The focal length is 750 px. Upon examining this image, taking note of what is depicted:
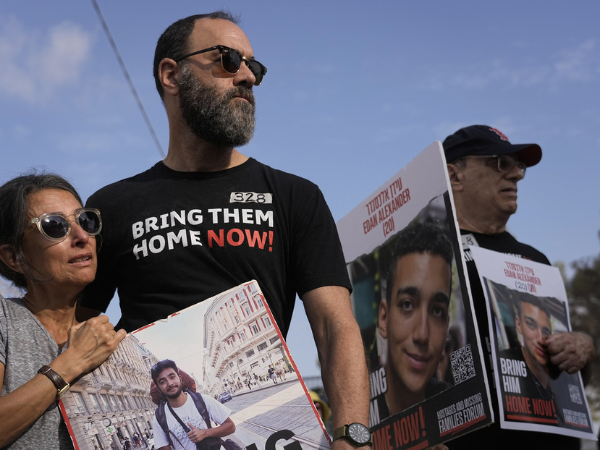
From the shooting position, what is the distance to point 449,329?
3676 millimetres

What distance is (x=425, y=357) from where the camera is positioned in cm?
383

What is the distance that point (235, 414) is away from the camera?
233 centimetres

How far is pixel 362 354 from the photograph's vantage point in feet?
8.20

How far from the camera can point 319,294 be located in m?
2.64

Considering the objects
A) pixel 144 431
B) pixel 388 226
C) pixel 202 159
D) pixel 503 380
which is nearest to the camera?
pixel 144 431

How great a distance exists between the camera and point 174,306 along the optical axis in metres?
2.62

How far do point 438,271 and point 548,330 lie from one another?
0.77 m

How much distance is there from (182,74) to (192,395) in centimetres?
135

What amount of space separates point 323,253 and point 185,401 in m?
0.72

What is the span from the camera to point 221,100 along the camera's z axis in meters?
2.93

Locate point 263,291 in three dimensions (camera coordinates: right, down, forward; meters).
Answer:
(-0.13, 0.24, 2.67)

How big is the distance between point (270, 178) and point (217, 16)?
829 mm

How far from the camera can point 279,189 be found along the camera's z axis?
282 centimetres

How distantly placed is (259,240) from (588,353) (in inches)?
88.7

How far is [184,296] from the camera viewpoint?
2620mm

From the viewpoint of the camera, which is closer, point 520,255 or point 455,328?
point 455,328

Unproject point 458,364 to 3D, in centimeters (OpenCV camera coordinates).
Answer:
(75, 66, 355)

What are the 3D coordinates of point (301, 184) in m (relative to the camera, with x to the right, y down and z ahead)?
(0.01, -0.16, 2.89)

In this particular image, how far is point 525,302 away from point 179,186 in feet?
6.83

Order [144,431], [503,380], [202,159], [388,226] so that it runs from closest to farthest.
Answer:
[144,431], [202,159], [503,380], [388,226]

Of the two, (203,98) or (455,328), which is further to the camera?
(455,328)
